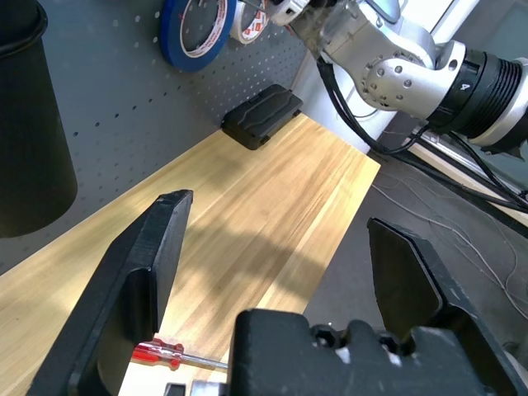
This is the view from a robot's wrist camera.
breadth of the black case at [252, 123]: 8 centimetres.
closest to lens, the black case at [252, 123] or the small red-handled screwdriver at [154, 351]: The small red-handled screwdriver.
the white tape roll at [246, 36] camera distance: 44 centimetres.
